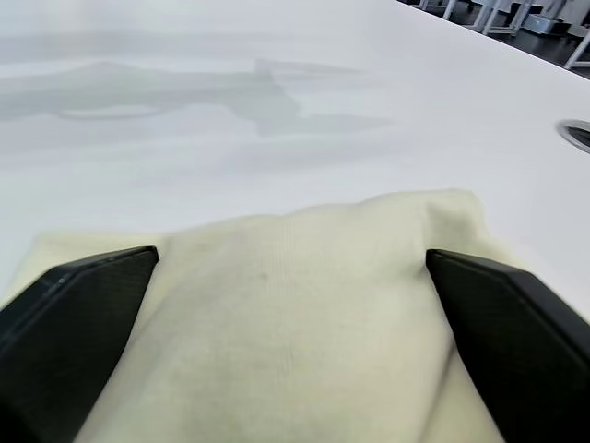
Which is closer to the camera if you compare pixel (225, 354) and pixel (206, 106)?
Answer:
pixel (225, 354)
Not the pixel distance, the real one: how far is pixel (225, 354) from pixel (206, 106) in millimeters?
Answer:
178 mm
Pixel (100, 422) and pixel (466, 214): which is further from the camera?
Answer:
pixel (466, 214)
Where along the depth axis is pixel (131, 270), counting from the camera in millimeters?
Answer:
81 mm
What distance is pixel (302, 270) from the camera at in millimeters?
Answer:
75 mm
